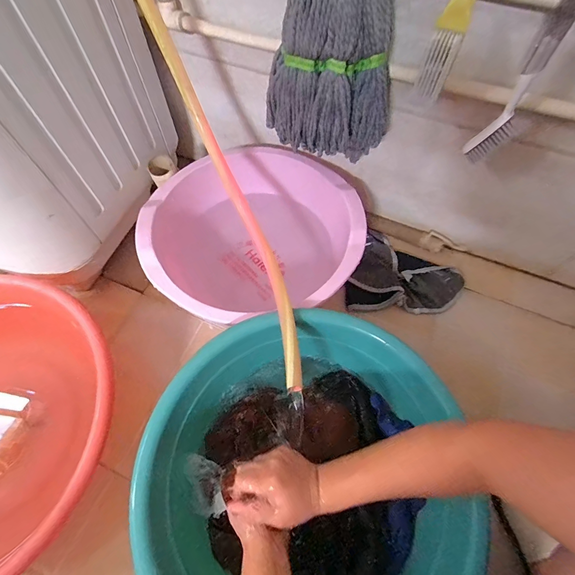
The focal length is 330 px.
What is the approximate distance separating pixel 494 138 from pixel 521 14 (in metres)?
0.140

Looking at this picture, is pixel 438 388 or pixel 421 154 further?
pixel 421 154

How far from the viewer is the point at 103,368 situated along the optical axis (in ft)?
1.620

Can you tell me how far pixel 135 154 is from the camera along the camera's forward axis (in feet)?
2.057

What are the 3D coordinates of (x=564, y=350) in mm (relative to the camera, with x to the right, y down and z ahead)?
(575, 131, 685)

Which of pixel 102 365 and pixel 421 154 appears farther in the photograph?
pixel 421 154

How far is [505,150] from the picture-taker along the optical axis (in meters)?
0.549

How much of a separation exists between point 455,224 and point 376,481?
563 mm

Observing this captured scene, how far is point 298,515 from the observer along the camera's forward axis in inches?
14.88

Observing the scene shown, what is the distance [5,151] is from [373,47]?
48.6cm

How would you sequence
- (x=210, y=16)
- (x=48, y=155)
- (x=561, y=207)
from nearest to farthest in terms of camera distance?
(x=48, y=155) → (x=210, y=16) → (x=561, y=207)

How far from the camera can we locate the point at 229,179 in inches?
22.20

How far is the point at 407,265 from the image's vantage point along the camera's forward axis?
0.752m

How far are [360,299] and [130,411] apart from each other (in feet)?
1.796

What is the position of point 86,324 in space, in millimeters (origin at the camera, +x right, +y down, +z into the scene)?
(-315, 58, 519)

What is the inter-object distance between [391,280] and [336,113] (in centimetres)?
37.5

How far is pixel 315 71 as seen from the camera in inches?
17.56

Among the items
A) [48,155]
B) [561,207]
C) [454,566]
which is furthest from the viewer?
[561,207]

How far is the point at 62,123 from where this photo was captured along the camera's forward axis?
0.475 m

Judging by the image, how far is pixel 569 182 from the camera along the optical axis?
571 millimetres

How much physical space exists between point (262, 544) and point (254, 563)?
0.018 metres

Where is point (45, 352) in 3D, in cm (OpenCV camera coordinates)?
(-47.1, 12.7, 64.2)

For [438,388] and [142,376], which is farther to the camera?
[142,376]
